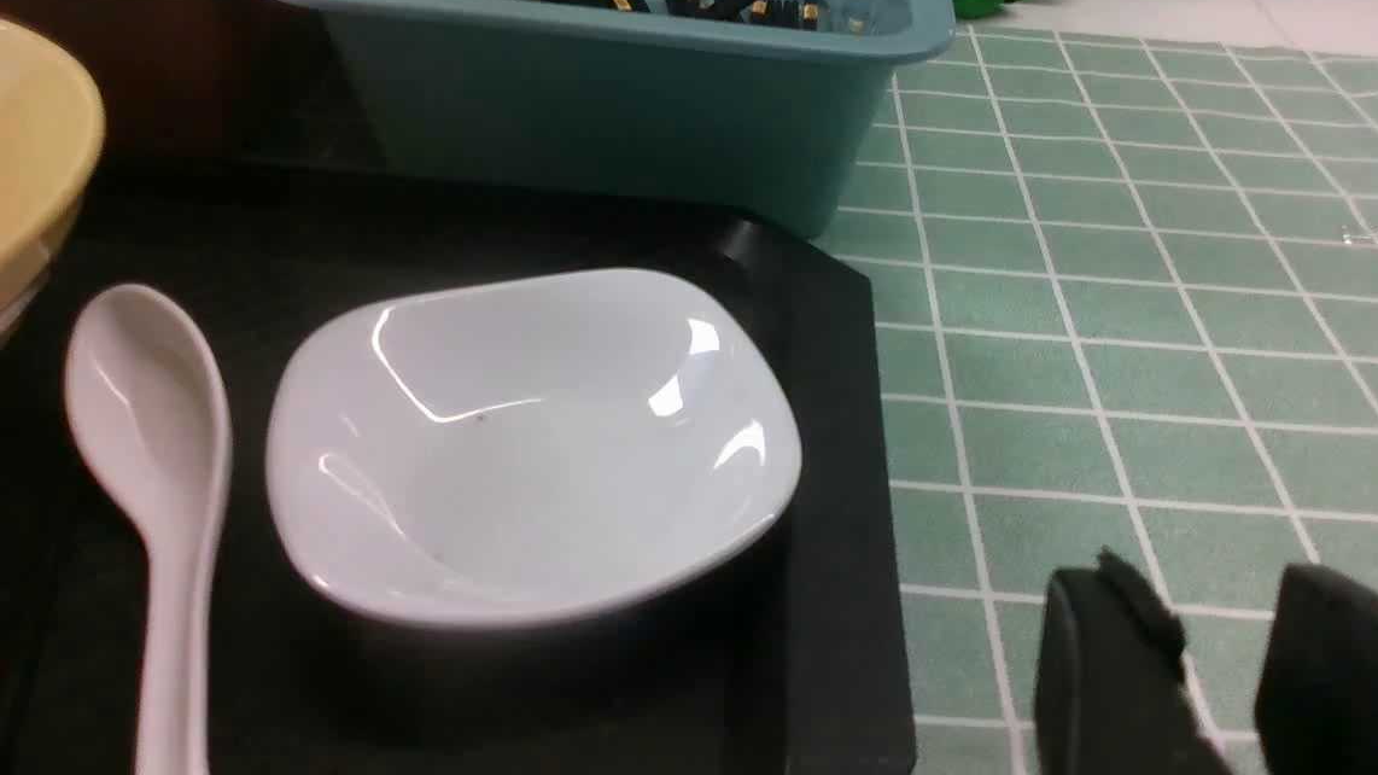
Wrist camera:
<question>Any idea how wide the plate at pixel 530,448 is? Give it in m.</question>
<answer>0.13 m.</answer>
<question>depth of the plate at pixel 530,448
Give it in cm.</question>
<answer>31 cm.</answer>
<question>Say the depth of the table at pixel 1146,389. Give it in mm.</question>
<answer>374 mm.</answer>
